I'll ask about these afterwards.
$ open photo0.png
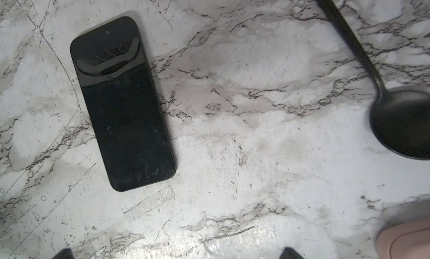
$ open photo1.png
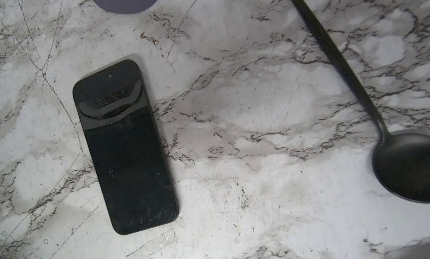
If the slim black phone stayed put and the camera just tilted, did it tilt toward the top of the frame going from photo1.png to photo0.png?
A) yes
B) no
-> B) no
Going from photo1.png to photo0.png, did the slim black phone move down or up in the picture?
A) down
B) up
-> B) up
